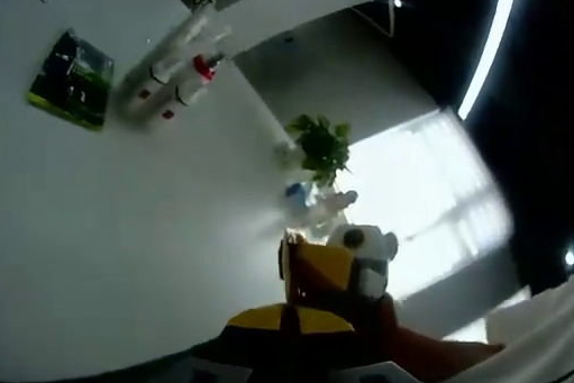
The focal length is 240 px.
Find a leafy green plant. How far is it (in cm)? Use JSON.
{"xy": [324, 143], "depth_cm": 112.1}
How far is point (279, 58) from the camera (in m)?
2.98
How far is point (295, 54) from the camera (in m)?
2.93
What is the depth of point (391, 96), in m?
2.52
